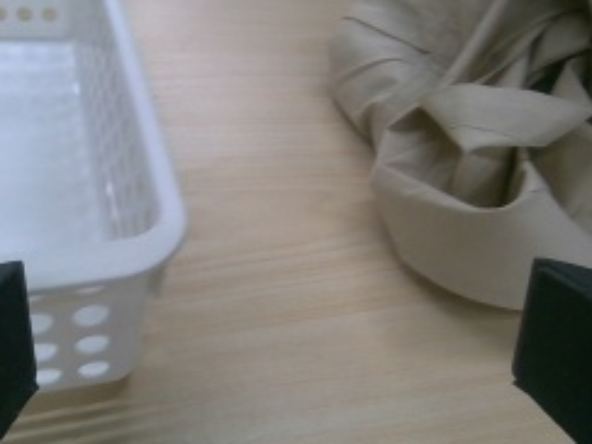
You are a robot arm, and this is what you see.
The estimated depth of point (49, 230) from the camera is 20.4 centimeters.
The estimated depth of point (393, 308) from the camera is 22.2 centimeters.
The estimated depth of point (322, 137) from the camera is 30.1 centimeters.
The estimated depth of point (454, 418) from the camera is 19.3 centimeters.
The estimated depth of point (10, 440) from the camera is 14.3 centimeters.
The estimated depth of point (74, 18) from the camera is 29.8 centimeters.
